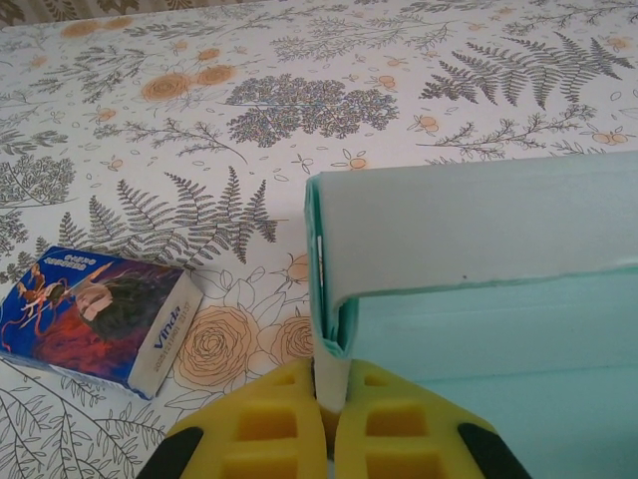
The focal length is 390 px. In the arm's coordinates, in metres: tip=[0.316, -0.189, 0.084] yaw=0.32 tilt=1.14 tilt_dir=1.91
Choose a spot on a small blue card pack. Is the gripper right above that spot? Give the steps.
Small blue card pack: at (95, 316)
Spot straight below the gripper: (329, 382)
Error right in the image ~ -0.098 m
Error up in the image ~ 0.044 m
Image right, in the arm's axes = (cos(yaw), sin(yaw)) = (cos(0.32), sin(0.32)) = (0.949, 0.315)
Image up, in the arm's axes = (-sin(yaw), cos(yaw)) = (-0.315, 0.949)
Move = error right * image right + error up * image up = -0.098 * (0.949, 0.315) + 0.044 * (-0.315, 0.949) = (-0.107, 0.011) m
Goal = tip + move = (0.316, -0.189) + (-0.107, 0.011) = (0.209, -0.178) m
Length of the move = sqrt((-0.107)**2 + 0.011**2) = 0.108 m
Lined up (within 0.02 m)? 0.108 >= 0.02, so no
